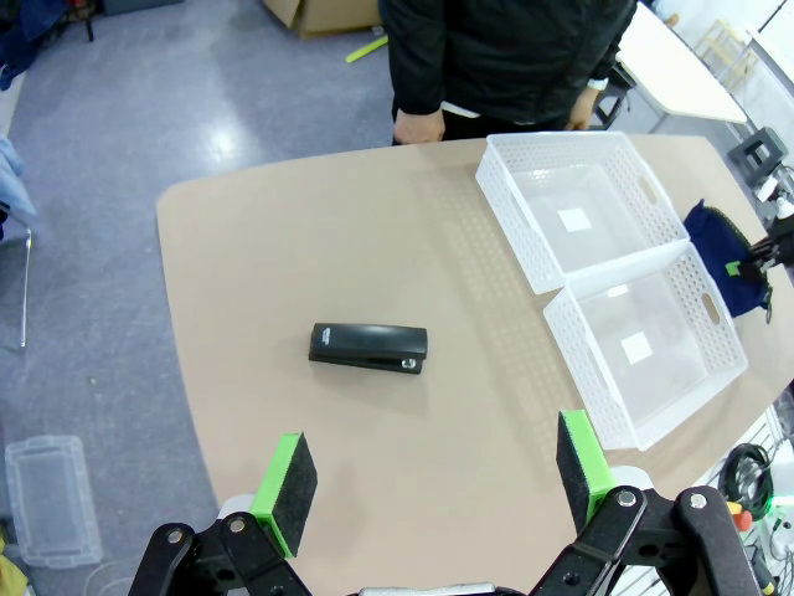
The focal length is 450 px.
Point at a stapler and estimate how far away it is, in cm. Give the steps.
Position in the image: (369, 347)
Endpoints: (311, 340), (427, 352)
Size in pixels = √((427 − 311)² + (352 − 340)²) = 117 px
True size ≈ 11.3 cm
Distance from the camera = focal length × true size / size in pixels = 450 × 11.3 / 117 = 43.5 cm
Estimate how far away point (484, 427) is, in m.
0.473
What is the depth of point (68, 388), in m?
1.131
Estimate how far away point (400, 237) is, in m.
0.543
